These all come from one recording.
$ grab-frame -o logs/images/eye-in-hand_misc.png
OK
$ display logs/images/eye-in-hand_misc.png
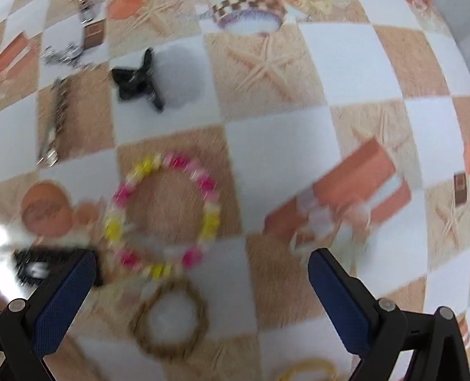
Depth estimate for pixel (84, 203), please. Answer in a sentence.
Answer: The camera sees pixel (84, 203) at a depth of 13.8 centimetres.
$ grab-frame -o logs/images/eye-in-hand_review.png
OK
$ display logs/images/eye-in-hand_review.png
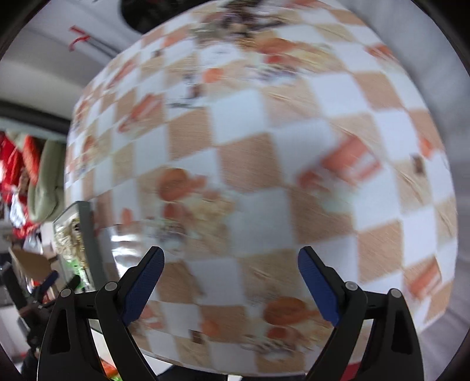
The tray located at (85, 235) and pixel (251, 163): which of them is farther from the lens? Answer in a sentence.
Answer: Comparing the tray located at (85, 235) with pixel (251, 163), the object at greater depth is the tray located at (85, 235).
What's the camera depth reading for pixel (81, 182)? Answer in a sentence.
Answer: The photo places pixel (81, 182) at a depth of 30.8 centimetres.
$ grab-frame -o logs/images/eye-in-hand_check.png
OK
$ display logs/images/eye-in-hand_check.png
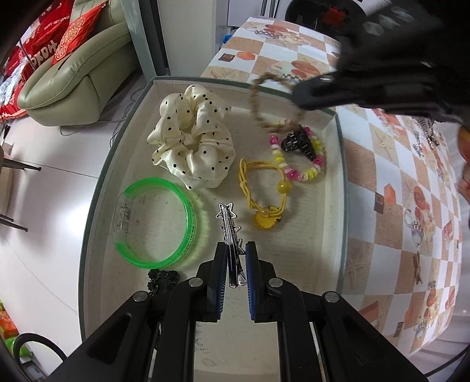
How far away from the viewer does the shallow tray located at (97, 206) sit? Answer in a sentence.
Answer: From the look of it, the shallow tray located at (97, 206) is 11.9 centimetres from the camera.
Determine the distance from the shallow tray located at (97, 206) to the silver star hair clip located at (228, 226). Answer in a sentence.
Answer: Taking depth into account, the shallow tray located at (97, 206) and the silver star hair clip located at (228, 226) are 11.2 centimetres apart.
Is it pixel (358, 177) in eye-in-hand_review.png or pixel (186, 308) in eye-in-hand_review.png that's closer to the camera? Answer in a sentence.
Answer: Between pixel (358, 177) in eye-in-hand_review.png and pixel (186, 308) in eye-in-hand_review.png, the one closer to the camera is pixel (358, 177) in eye-in-hand_review.png.
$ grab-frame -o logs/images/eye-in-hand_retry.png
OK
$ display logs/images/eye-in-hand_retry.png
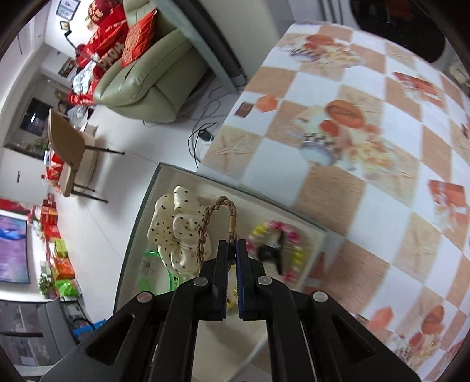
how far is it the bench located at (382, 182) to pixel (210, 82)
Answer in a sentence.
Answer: A string stretched from the bench located at (382, 182) to pixel (210, 82) would measure 124.4 centimetres.
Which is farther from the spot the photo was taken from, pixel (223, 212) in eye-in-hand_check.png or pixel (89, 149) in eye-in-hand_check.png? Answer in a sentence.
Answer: Out of pixel (223, 212) in eye-in-hand_check.png and pixel (89, 149) in eye-in-hand_check.png, the one further from the camera is pixel (89, 149) in eye-in-hand_check.png.
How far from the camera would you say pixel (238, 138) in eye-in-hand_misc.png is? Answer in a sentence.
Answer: The distance between the lens and pixel (238, 138) in eye-in-hand_misc.png is 14.1 centimetres.
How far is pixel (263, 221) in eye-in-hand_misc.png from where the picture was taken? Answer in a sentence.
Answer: The depth at pixel (263, 221) in eye-in-hand_misc.png is 14.1 centimetres.
